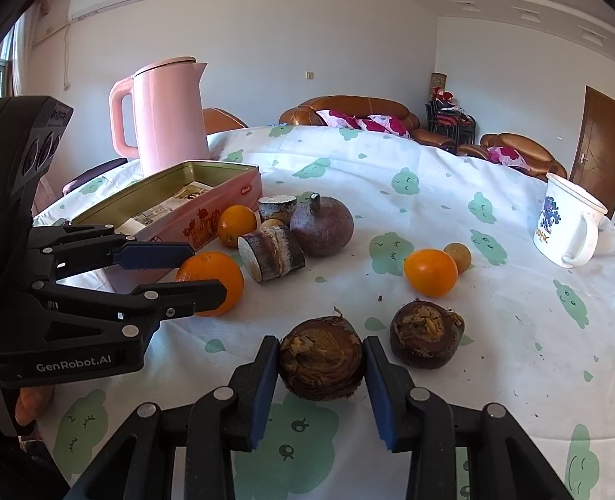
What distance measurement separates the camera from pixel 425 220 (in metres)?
0.275

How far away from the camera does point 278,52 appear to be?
2199 mm

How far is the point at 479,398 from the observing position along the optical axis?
0.351 feet

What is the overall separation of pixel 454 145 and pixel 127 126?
12.330ft

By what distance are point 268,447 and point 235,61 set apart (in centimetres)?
283.9

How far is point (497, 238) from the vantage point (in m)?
0.252

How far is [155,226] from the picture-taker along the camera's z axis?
0.196m

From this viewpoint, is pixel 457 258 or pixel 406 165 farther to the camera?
pixel 406 165

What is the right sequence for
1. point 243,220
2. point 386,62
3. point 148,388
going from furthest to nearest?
point 386,62 → point 243,220 → point 148,388

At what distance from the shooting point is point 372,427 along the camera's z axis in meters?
0.103

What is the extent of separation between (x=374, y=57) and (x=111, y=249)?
3.814 meters

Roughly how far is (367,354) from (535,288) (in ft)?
0.690

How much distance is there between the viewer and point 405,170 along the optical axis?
1.240 ft

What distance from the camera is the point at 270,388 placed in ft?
0.287

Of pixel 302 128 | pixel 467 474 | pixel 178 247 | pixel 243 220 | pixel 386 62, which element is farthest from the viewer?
pixel 386 62

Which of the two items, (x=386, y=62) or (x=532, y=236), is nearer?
(x=532, y=236)

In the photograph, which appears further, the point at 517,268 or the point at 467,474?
the point at 517,268

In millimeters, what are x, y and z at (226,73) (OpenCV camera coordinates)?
(-795, -1729, 2056)

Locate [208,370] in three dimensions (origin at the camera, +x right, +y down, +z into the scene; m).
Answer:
(-0.057, 0.067, 0.131)

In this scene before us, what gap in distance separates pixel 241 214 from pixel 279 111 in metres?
2.765

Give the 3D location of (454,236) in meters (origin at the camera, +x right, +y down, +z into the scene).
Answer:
(0.155, -0.018, 0.250)

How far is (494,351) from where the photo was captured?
0.132 meters

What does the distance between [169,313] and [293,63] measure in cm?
304.0
